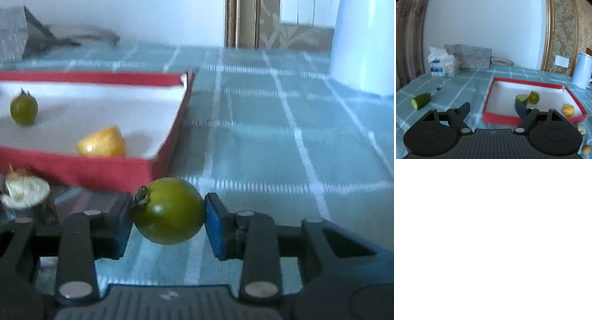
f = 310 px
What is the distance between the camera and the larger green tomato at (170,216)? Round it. Approx. 5 in.
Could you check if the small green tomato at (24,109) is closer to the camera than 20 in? Yep.
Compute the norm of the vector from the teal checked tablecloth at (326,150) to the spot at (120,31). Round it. Approx. 28 in.
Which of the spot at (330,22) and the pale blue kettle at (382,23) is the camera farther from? The spot at (330,22).
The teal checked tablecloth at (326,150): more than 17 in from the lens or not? Nope.
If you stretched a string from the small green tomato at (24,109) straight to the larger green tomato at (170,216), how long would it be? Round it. Approx. 10 in.
